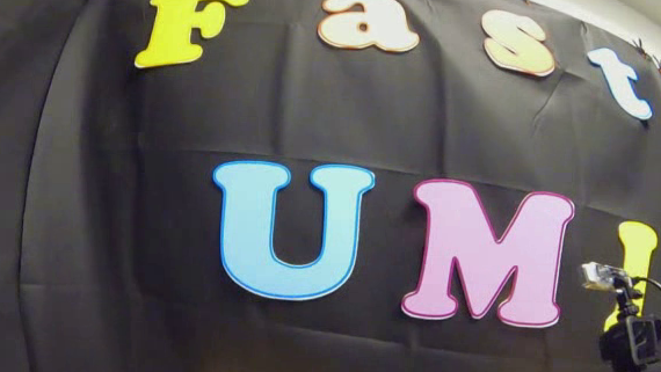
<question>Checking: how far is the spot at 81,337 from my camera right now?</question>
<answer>Close to 653 mm.</answer>
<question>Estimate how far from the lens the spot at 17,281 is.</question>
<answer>Maybe 551 mm.</answer>
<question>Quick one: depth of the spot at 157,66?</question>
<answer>801 mm from the camera.</answer>
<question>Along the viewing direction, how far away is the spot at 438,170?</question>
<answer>About 756 mm.</answer>
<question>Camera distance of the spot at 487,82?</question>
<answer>Roughly 787 mm.</answer>
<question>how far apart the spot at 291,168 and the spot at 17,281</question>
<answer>About 658 mm.</answer>
